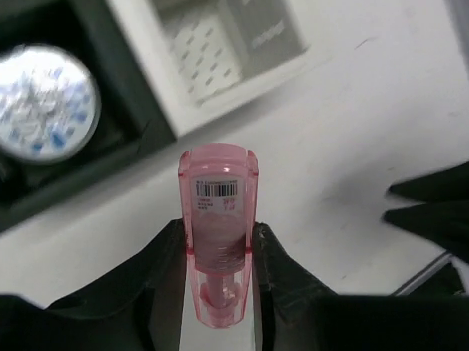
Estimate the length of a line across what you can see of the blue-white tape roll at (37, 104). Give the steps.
Physical size ≈ 6.5 cm
Edges: (37, 44), (37, 164)
Size in the image = 164 − 44 = 120 px
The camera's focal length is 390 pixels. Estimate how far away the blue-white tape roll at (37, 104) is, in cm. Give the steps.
Distance from the camera = focal length × physical size / size in the image = 390 × 6.5 / 120 = 21.1 cm
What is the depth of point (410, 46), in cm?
41.2
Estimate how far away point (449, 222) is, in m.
0.20
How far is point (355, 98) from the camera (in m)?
0.40
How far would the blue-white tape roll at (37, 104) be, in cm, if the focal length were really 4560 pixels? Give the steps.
Distance from the camera = focal length × physical size / size in the image = 4560 × 6.5 / 120 = 247.0 cm
